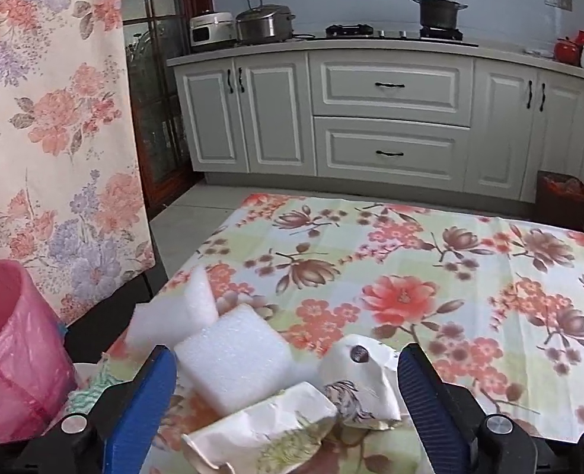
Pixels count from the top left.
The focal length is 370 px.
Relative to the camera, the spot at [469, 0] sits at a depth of 4.9 ft.
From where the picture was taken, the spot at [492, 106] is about 4.4 ft away.
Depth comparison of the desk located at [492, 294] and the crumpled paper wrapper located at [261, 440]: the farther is the desk.
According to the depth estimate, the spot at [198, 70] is 5.7 ft from the camera.
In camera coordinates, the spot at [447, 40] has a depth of 4.5 ft.
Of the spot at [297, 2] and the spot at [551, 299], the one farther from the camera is the spot at [297, 2].
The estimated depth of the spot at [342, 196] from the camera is 6.1 ft.
